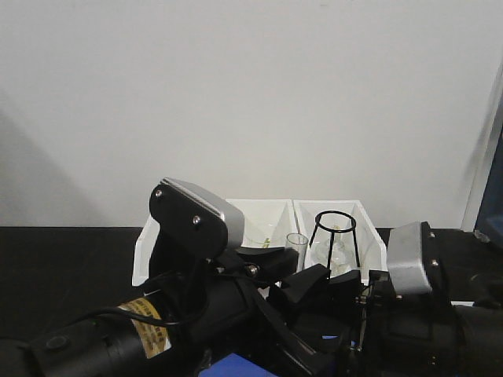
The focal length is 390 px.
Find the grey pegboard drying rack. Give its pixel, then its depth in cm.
(487, 223), 92.4 cm
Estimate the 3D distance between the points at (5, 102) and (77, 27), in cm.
24.3
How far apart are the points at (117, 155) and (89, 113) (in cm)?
11.1
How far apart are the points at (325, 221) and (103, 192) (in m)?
0.551
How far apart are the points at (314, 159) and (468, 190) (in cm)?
38.9
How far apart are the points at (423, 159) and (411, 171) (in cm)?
3.8
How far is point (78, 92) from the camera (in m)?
0.867
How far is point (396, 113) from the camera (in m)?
0.881
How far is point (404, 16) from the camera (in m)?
0.796
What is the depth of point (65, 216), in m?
0.994
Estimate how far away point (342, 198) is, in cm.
95.7
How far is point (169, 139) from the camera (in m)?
0.900
